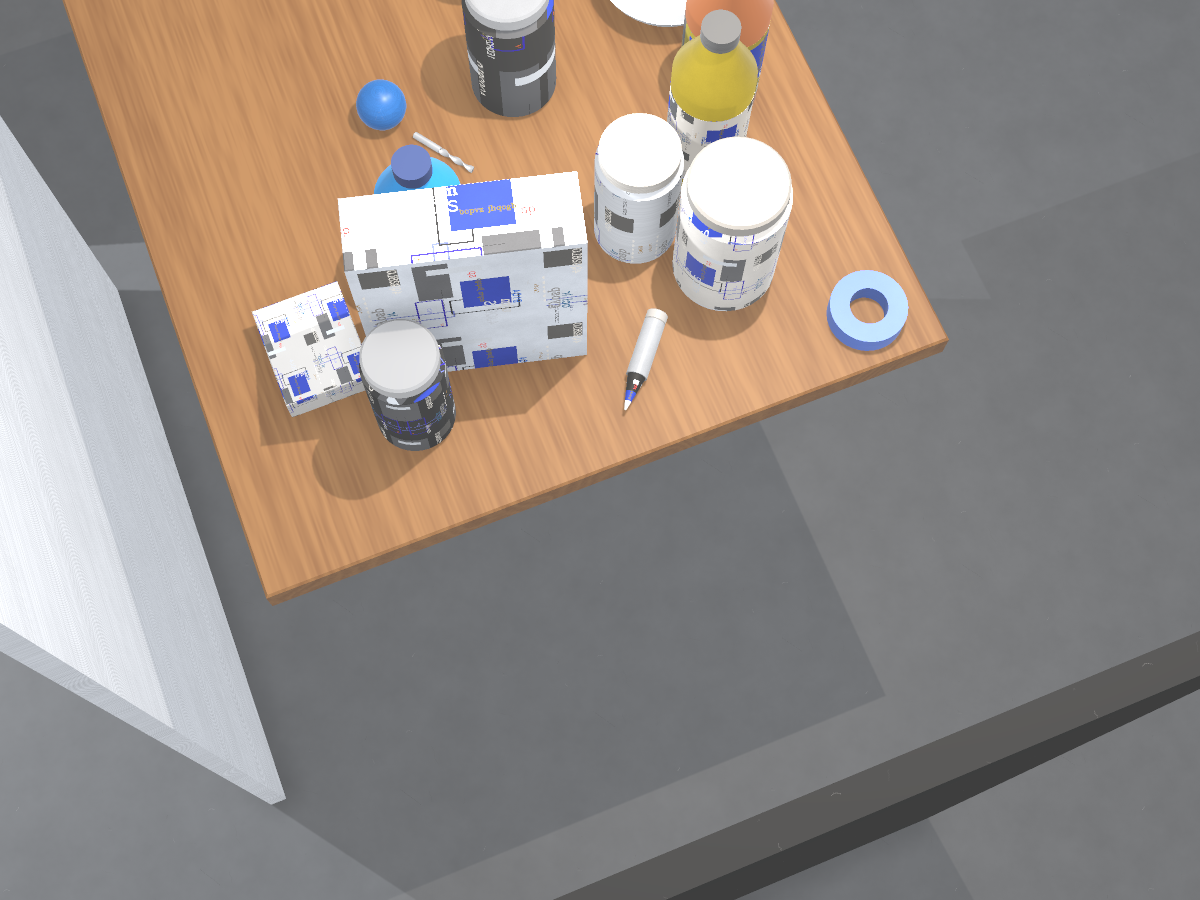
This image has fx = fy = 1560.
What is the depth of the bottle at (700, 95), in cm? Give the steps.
Real size ≈ 6.4 cm
Endpoints: (670, 92), (752, 101)
Size in the image = √((752 − 670)² + (101 − 92)²) = 82 px
Depth = focal length × real size / size in the image = 1560 × 6.4 / 82 = 121.8 cm
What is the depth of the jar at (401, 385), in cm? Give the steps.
Real size ≈ 6.1 cm
Endpoints: (367, 395), (447, 374)
Size in the image = √((447 − 367)² + (395 − 374)²) = 83 px
Depth = focal length × real size / size in the image = 1560 × 6.1 / 83 = 114.7 cm
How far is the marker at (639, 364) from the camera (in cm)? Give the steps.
Real size ≈ 9.0 cm
Endpoints: (625, 409), (658, 309)
Size in the image = √((658 − 625)² + (409 − 309)²) = 105 px
Depth = focal length × real size / size in the image = 1560 × 9.0 / 105 = 133.7 cm
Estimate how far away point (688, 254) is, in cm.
123.8
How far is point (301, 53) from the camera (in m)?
1.382
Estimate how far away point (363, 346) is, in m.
1.150
